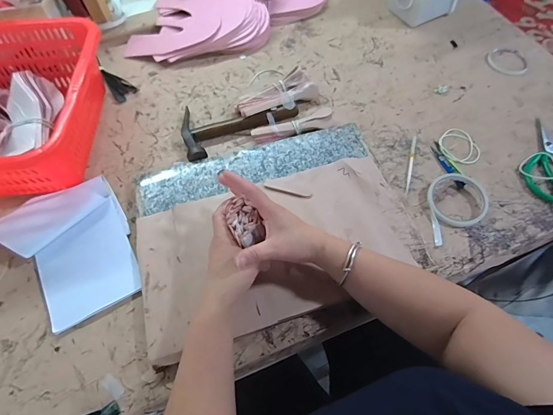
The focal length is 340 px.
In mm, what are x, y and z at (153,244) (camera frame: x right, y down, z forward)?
(-178, 54, 509)

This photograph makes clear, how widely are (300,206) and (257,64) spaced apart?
37.3 centimetres

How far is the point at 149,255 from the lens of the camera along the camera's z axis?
1.640ft

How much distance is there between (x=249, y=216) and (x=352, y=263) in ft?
0.463

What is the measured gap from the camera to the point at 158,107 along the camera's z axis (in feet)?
2.257

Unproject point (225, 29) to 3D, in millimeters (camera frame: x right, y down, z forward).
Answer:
(-105, -376, 726)

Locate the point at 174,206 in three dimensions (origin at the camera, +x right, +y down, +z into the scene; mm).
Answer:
(-159, -2, 546)

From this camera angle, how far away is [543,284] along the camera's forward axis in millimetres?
592

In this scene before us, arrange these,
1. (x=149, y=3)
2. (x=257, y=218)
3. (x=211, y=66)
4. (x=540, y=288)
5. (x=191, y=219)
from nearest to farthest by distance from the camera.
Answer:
1. (x=257, y=218)
2. (x=191, y=219)
3. (x=540, y=288)
4. (x=211, y=66)
5. (x=149, y=3)

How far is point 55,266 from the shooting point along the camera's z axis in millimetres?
512

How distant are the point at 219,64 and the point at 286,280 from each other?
502 mm

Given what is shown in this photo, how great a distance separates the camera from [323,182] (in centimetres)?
54.7

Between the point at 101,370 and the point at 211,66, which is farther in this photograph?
the point at 211,66

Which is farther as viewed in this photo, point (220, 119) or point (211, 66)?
point (211, 66)

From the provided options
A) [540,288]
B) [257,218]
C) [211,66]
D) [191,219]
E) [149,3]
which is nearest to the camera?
[257,218]

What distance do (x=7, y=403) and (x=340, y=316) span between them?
0.421 meters

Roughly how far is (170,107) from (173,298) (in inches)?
15.46

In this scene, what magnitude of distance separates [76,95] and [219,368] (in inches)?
17.57

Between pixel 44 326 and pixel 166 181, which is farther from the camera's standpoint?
pixel 166 181

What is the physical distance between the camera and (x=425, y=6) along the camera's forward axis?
713mm

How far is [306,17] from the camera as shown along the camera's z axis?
803mm

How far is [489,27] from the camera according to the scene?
0.754 m

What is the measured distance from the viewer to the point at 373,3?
828 millimetres
